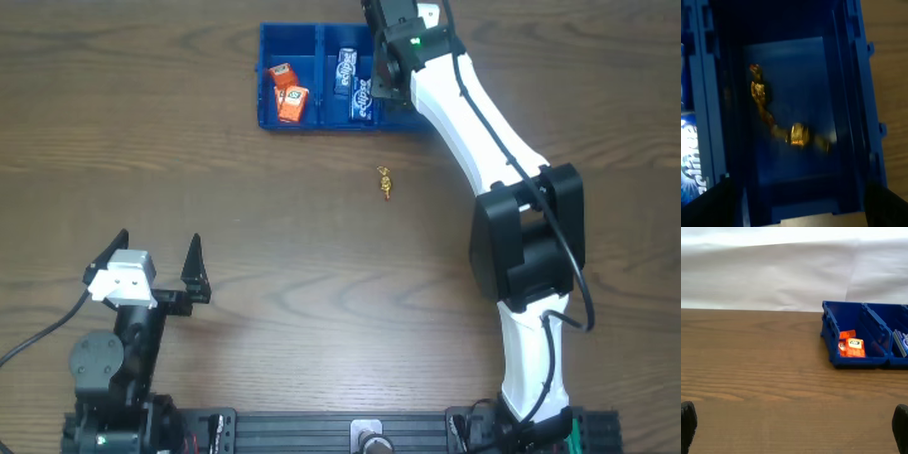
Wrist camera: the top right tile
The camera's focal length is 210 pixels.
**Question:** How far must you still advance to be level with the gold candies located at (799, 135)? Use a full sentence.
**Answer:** The gold candies located at (799, 135) lies ahead of the gripper tips, along the gripper axis, by 8 centimetres.

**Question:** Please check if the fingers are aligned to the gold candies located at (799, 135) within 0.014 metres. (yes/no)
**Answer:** no

